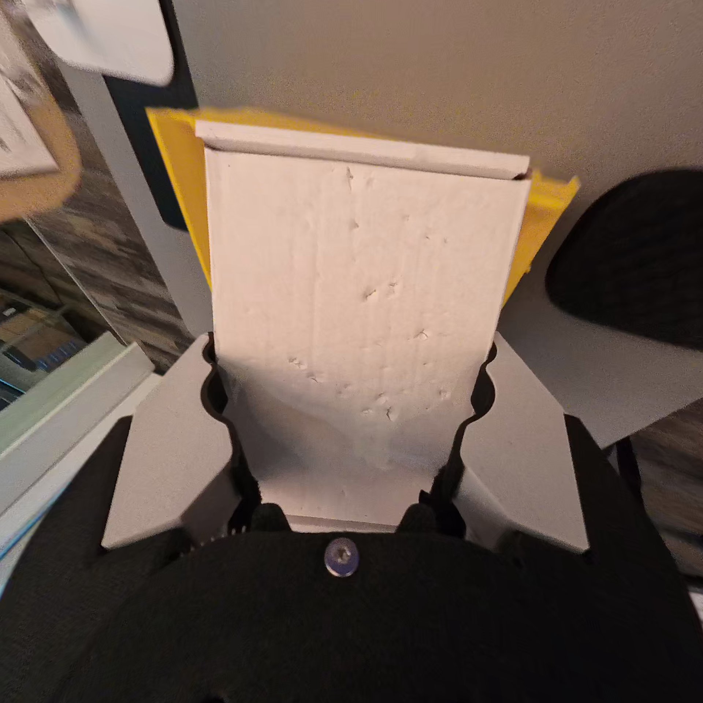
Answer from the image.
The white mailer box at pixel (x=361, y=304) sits 10.2cm from the camera.
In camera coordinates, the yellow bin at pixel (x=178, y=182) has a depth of 24.5cm.
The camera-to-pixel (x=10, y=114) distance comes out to 19.1cm.
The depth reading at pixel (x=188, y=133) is 23.4cm.
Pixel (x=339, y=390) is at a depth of 11.4cm.
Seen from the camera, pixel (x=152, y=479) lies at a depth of 6.7cm.
